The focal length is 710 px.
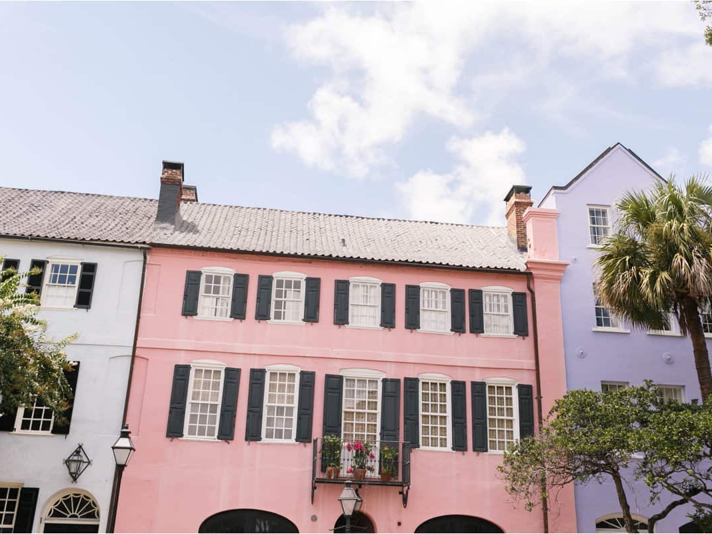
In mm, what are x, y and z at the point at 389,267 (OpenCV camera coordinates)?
(981, 1, 20666)

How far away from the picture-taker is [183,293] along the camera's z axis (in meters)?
19.7

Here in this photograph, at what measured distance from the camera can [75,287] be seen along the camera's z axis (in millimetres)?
19363

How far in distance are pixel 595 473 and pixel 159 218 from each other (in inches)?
552

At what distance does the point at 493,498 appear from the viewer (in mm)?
18664

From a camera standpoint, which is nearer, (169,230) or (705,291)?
(705,291)

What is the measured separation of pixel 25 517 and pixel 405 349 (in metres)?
10.4

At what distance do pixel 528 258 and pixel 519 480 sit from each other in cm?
705

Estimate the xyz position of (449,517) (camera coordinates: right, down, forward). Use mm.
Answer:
(2429, 6532, 18515)

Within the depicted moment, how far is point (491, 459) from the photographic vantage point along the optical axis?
19008mm

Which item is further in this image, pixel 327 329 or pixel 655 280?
pixel 327 329

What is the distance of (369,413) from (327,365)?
5.74 feet

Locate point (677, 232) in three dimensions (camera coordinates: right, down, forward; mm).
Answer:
(7145, -770, 15711)

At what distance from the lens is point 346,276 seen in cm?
2046

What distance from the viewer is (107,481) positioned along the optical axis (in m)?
17.6

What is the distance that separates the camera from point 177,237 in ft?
67.4

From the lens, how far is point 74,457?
17.6 m

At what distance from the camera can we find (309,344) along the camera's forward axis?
64.3 ft

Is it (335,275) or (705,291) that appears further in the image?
(335,275)

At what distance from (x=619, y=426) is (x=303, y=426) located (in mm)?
7848

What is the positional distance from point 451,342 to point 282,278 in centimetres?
515
